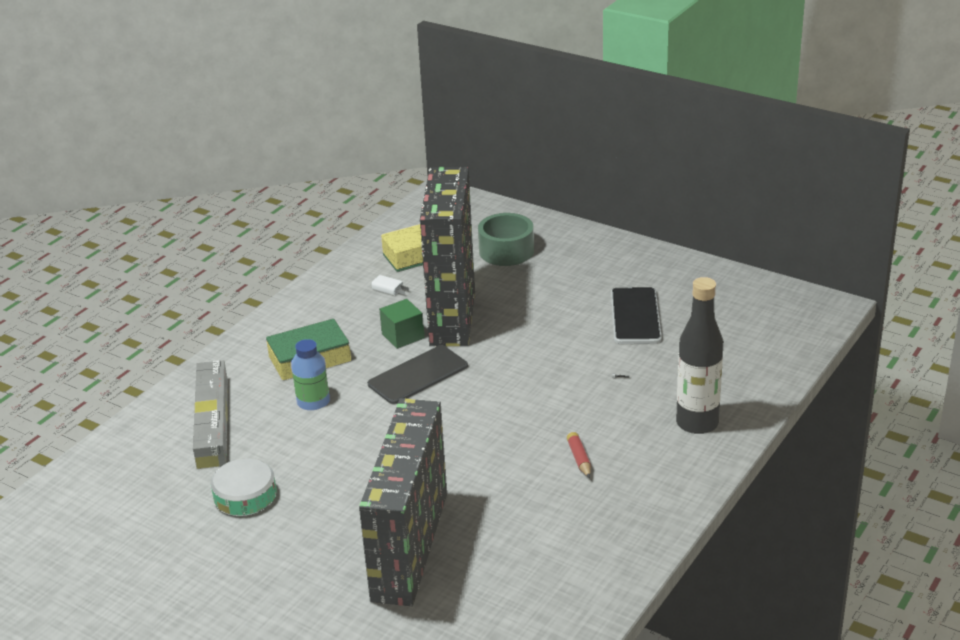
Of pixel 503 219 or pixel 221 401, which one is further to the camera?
pixel 503 219

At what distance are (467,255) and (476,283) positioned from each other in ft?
0.57

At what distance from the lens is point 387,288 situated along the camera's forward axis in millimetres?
2386

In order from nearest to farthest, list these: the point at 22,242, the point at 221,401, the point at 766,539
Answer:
1. the point at 221,401
2. the point at 766,539
3. the point at 22,242

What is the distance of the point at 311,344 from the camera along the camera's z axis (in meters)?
2.11

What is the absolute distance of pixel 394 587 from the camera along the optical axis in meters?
1.80

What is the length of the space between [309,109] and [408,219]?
79.40 inches

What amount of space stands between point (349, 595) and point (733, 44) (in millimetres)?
2140

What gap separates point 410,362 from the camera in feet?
7.29

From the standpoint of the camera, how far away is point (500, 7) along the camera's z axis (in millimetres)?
4439

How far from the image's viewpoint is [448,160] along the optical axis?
267.6 centimetres

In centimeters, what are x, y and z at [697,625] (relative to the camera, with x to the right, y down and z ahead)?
(43.0, 60.4, 293.0)

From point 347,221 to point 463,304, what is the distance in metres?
2.26

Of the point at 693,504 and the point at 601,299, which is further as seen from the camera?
the point at 601,299

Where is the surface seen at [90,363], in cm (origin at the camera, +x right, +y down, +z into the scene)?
(-102.0, 11.4, 387.8)

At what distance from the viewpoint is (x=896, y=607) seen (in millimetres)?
3040

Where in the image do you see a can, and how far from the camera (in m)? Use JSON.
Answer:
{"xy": [243, 487], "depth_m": 1.959}

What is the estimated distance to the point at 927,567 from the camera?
3132 mm

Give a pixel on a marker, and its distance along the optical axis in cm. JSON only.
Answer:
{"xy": [579, 453], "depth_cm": 201.6}
